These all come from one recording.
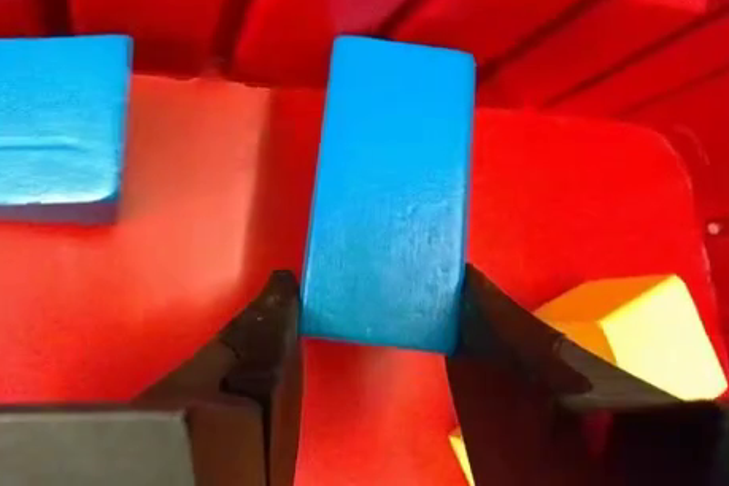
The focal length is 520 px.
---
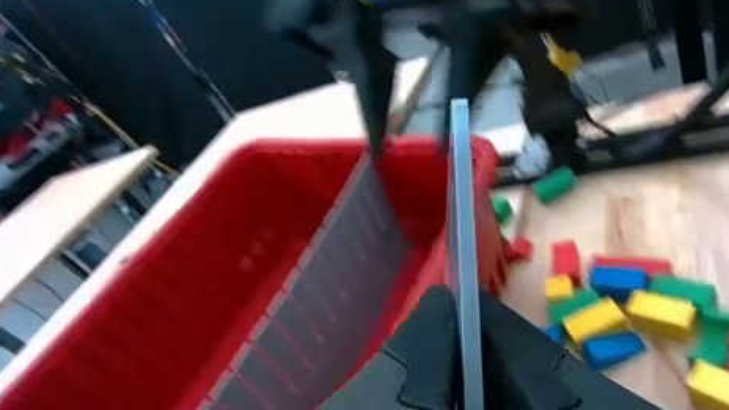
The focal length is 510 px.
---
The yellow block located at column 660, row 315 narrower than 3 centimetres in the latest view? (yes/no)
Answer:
No.
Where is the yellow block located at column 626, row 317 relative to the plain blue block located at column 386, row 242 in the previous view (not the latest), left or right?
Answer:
right
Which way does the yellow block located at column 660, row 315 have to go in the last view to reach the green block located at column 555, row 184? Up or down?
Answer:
up
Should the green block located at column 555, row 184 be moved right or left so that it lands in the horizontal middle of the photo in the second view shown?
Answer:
left
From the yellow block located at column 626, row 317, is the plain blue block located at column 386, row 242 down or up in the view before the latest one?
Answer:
up
